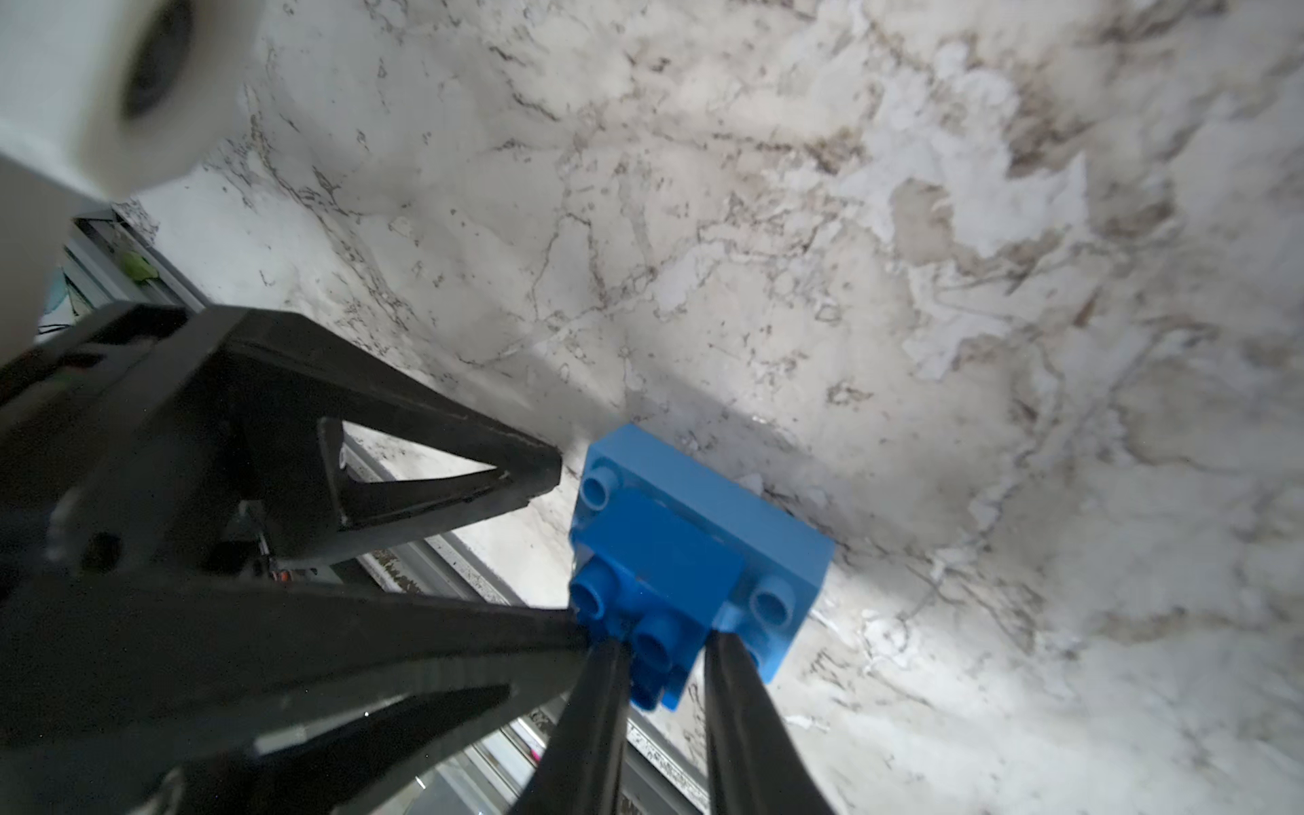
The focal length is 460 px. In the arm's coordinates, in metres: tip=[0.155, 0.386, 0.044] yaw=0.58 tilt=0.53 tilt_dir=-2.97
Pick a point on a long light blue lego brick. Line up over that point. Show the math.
Long light blue lego brick: pixel (712, 509)
Going straight down, the gripper lands at: (658, 665)
Error right in the image ≈ 0.003 m
Error up in the image ≈ 0.024 m
Image right, in the arm's axes = (cos(yaw), sin(yaw)) = (cos(0.58), sin(0.58)) = (0.836, 0.548)
Image up, in the arm's axes = (-sin(yaw), cos(yaw)) = (-0.548, 0.836)
Move = error right · image right + error up · image up = 0.003 · (0.836, 0.548) + 0.024 · (-0.548, 0.836) = (-0.011, 0.022) m
Goal = tip + move = (0.155, 0.386) + (-0.011, 0.022) = (0.144, 0.408) m
Distance to move = √((-0.011)² + 0.022²) = 0.025 m
Lined up to begin with (within 0.02 m)? 0.025 ≥ 0.02, so no
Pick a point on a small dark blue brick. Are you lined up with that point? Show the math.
Small dark blue brick: pixel (664, 557)
Going straight down, the gripper lands at: (658, 665)
Error right in the image ≈ -0.001 m
Error up in the image ≈ 0.020 m
Image right, in the arm's axes = (cos(yaw), sin(yaw)) = (cos(0.58), sin(0.58)) = (0.836, 0.548)
Image up, in the arm's axes = (-sin(yaw), cos(yaw)) = (-0.548, 0.836)
Move = error right · image right + error up · image up = -0.001 · (0.836, 0.548) + 0.020 · (-0.548, 0.836) = (-0.012, 0.016) m
Goal = tip + move = (0.155, 0.386) + (-0.012, 0.016) = (0.143, 0.402) m
Distance to move = √((-0.012)² + 0.016²) = 0.02000 m
Lined up (within 0.02 m)? 0.02000 ≥ 0.02, so no
